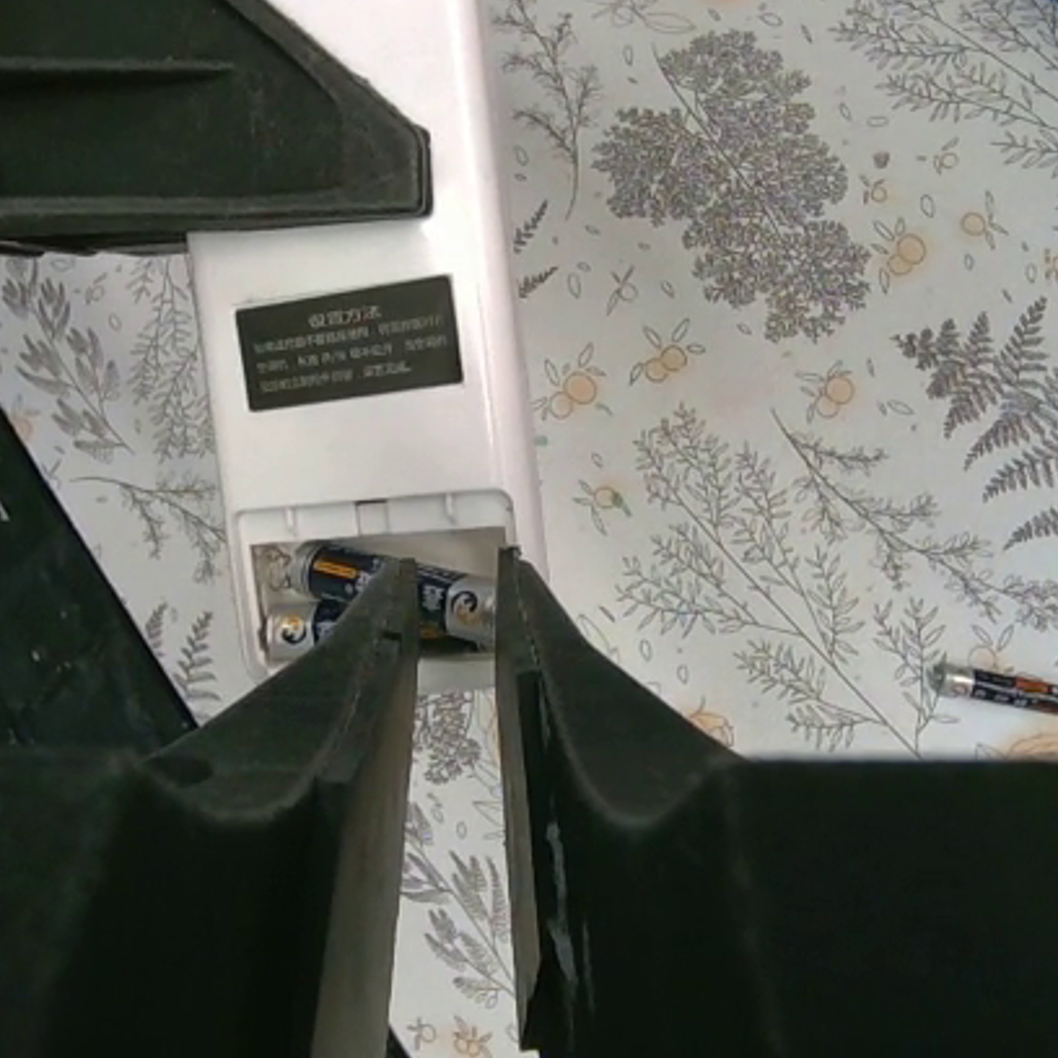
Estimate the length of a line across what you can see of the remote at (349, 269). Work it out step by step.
True size: about 5.2 cm
Edge pixels: (196, 288), (510, 251)
Apparent size = sqrt((510 - 196)^2 + (288 - 251)^2) = 316 px
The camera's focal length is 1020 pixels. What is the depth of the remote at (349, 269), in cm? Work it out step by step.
Depth = focal length * true size / apparent size = 1020 * 5.2 / 316 = 16.8 cm
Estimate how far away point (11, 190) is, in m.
0.161
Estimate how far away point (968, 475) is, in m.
0.357
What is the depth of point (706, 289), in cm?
38.6
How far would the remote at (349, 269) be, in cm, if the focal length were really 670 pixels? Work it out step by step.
Depth = focal length * true size / apparent size = 670 * 5.2 / 316 = 11.0 cm
